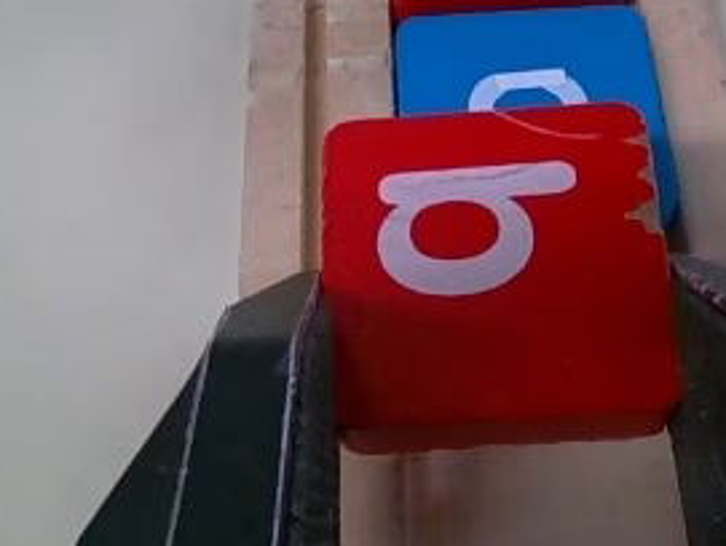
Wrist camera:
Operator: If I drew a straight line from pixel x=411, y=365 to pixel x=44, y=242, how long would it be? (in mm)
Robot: 61
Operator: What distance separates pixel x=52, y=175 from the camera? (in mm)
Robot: 140
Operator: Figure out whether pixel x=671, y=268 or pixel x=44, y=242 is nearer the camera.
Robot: pixel x=671, y=268
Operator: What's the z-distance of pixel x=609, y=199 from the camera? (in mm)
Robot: 99
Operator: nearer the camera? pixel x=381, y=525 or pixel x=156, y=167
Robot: pixel x=381, y=525
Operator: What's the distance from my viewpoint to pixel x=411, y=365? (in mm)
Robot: 96
